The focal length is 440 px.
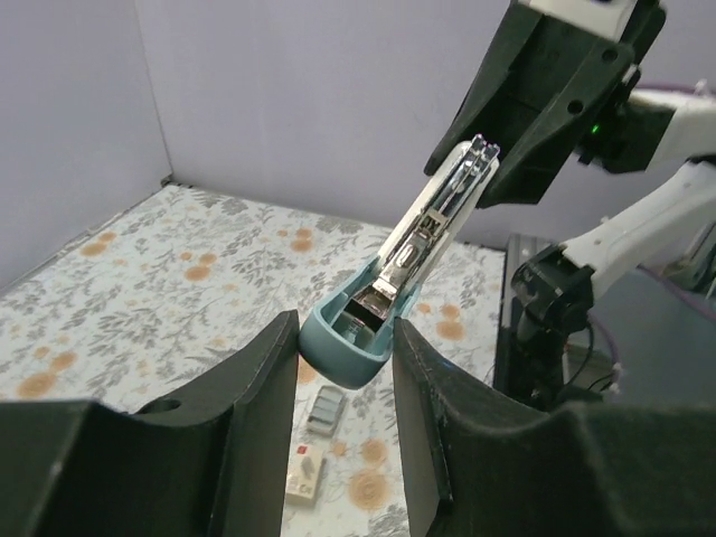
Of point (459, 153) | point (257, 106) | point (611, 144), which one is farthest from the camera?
point (257, 106)

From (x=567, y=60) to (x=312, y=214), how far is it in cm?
63.4

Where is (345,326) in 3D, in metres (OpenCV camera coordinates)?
(-0.001, 0.018, 0.146)

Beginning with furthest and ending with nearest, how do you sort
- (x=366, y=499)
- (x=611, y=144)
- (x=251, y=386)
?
(x=366, y=499), (x=611, y=144), (x=251, y=386)

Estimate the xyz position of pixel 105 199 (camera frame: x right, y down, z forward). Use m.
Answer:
(-0.464, -0.139, 0.831)

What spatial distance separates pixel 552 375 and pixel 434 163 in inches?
16.44

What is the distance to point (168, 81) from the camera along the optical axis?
86.0 centimetres

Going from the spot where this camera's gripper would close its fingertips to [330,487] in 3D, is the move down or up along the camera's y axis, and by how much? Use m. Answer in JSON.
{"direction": "down", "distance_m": 0.197}

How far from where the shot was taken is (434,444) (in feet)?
0.23

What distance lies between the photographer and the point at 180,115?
0.90 metres

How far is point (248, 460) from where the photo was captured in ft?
0.24

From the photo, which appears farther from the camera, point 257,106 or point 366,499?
point 257,106

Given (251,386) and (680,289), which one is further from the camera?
(680,289)

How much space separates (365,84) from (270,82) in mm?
180

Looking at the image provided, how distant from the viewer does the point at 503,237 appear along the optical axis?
0.84m

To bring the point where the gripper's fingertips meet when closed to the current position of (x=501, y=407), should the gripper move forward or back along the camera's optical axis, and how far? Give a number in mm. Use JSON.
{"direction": "back", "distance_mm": 77}

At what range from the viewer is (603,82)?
24.4cm

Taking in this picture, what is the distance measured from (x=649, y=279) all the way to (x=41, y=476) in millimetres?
881

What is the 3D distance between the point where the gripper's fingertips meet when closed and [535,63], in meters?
0.23

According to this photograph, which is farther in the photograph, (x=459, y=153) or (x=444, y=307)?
(x=444, y=307)

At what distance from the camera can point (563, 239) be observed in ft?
2.64

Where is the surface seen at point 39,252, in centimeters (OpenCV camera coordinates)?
(-51.6, -3.4, 72.3)

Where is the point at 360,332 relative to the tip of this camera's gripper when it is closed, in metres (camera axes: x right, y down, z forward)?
(0.005, 0.002, -0.002)

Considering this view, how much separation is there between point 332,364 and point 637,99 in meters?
0.41

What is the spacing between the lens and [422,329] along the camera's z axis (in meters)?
0.62

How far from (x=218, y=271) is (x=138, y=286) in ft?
0.40

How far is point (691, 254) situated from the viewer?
72.8 cm
